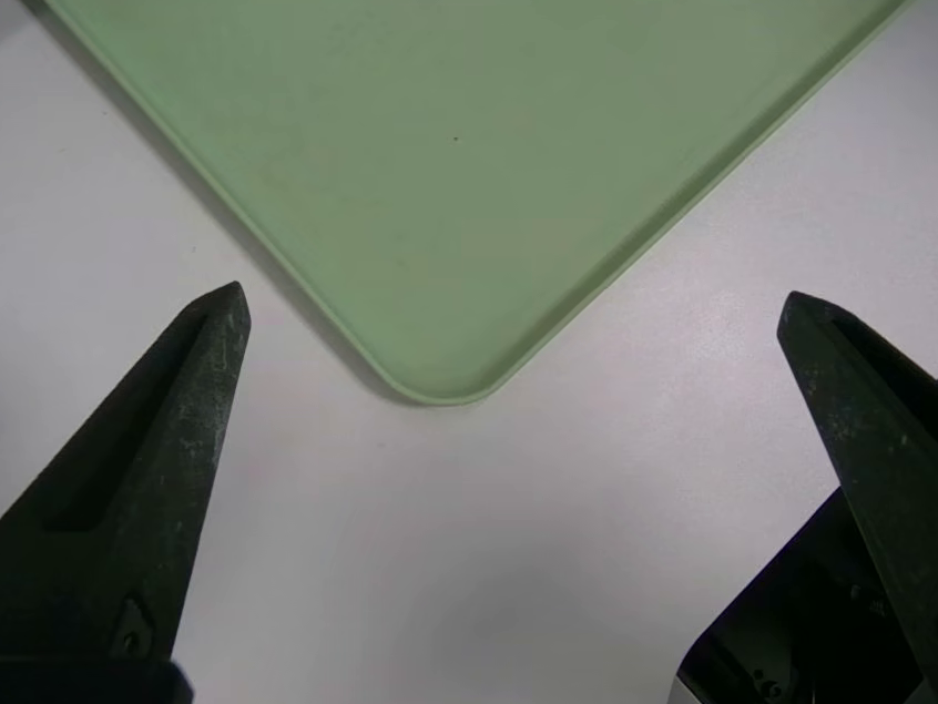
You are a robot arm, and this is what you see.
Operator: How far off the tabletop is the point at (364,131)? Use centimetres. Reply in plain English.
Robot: Its height is 0.0 centimeters.
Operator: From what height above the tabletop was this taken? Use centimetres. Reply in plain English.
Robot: The camera is at 28.9 centimeters.
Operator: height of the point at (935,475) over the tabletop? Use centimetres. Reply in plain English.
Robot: Its height is 21.7 centimeters.
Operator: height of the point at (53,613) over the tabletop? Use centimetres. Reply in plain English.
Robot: It's 21.4 centimeters up.
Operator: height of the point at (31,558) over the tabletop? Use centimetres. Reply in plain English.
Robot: Its height is 20.8 centimeters.
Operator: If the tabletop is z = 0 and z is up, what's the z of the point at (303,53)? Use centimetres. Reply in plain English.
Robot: Its height is 0.0 centimeters.
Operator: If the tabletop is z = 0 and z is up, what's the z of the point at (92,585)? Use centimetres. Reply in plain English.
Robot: It's 21.1 centimeters up.
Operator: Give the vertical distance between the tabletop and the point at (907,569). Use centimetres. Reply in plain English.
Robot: It's 21.0 centimeters up.
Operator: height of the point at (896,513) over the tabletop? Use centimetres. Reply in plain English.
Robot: It's 20.8 centimeters up.
